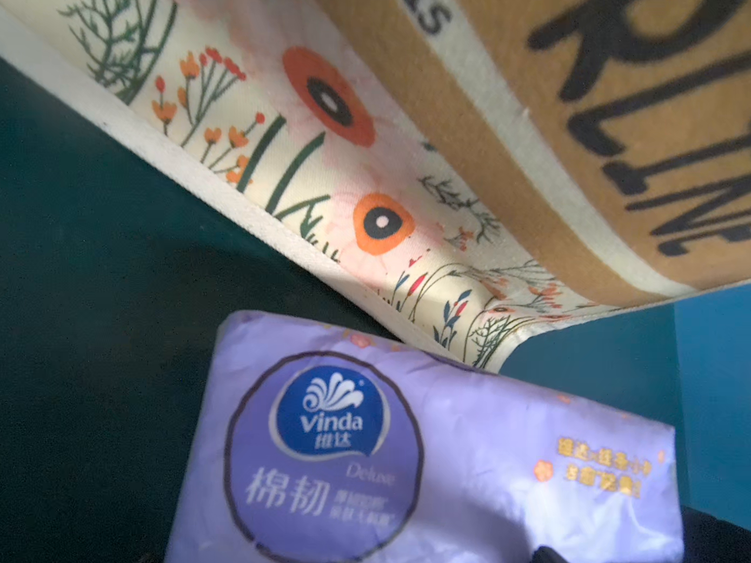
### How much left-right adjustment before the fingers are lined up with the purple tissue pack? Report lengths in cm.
right: 0.8

